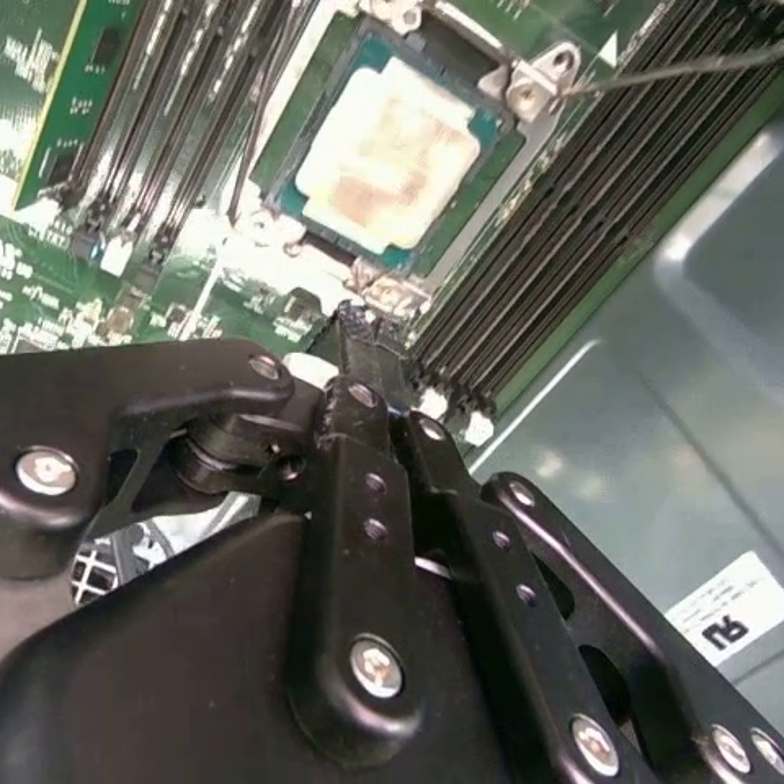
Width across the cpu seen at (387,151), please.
It measures about 4.3 cm.
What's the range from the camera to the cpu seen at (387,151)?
The depth is 18.4 cm.
